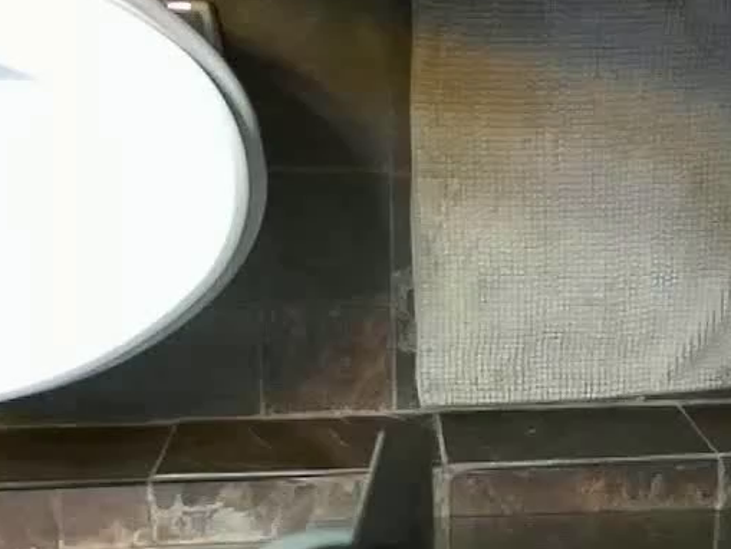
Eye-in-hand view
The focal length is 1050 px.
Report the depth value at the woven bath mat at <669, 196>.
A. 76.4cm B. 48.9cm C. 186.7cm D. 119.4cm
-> D. 119.4cm
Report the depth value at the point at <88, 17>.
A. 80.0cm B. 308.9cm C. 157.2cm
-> A. 80.0cm
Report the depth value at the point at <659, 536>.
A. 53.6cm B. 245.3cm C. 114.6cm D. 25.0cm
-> C. 114.6cm
